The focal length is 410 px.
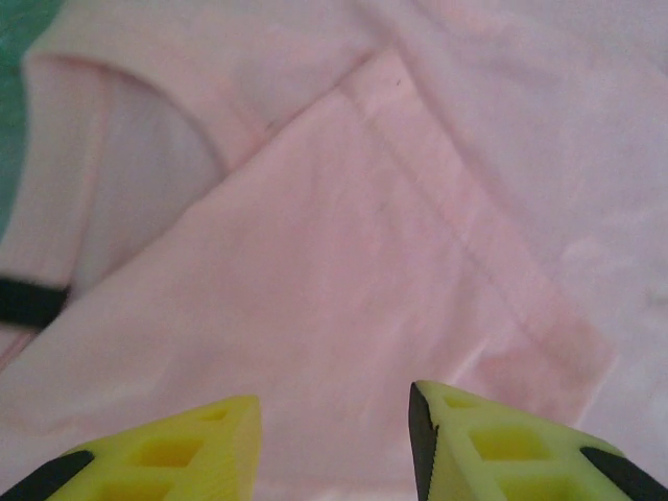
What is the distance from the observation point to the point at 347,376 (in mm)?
167

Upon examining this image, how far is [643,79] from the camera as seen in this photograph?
203mm

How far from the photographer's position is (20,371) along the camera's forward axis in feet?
0.448

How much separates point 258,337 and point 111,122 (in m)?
0.093

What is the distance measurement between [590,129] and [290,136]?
0.146 meters

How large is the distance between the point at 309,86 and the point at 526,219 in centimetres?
11.4

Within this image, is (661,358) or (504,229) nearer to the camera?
(504,229)

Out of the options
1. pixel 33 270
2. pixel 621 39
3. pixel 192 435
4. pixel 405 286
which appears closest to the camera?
pixel 192 435

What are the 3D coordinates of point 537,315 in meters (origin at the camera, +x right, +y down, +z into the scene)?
(0.097, 0.030, 0.190)

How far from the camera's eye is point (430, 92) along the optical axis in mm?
173

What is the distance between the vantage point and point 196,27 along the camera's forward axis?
14.8cm

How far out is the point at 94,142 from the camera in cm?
14.1

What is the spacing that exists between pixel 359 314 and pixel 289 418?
0.049m

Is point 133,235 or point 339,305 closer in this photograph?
point 133,235

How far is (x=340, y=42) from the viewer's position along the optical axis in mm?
162

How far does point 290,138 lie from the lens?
6.23 inches

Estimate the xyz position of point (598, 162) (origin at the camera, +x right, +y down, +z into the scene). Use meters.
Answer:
(0.131, -0.043, 0.197)

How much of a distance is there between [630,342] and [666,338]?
23mm

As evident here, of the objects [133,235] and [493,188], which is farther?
[493,188]

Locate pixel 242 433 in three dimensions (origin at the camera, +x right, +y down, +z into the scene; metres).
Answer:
(-0.016, 0.034, 0.077)

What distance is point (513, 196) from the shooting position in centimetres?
18.5

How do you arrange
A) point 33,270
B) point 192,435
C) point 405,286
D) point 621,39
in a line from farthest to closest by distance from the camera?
point 621,39 > point 405,286 > point 33,270 > point 192,435

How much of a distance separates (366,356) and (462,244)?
0.209ft
